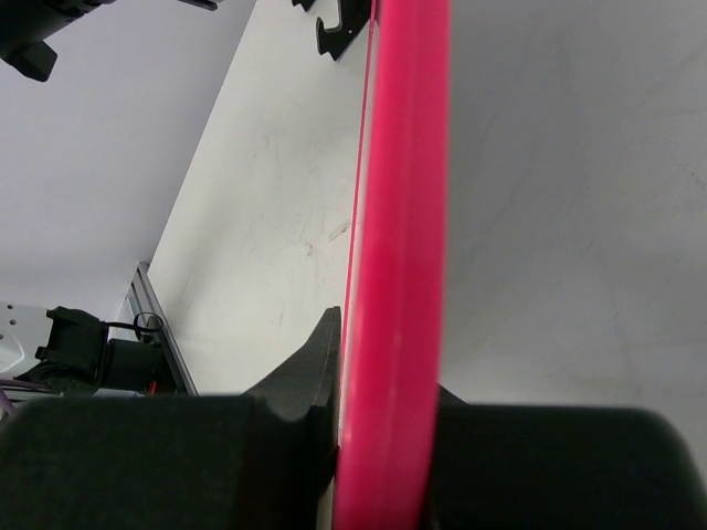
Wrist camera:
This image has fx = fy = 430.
From where the picture was taken, the spot at pixel column 584, row 500 is about 29mm away.
With the spot at pixel column 418, row 300 set to zero depth, the spot at pixel column 170, row 325 sits at 552mm.
The depth of the spot at pixel column 126, row 126 is 719mm.
The range from the camera to the spot at pixel column 169, row 80 is 731mm.
Looking through the camera, the spot at pixel column 185, row 105 is about 756mm away.
The depth at the spot at pixel column 42, row 45 is 236mm.
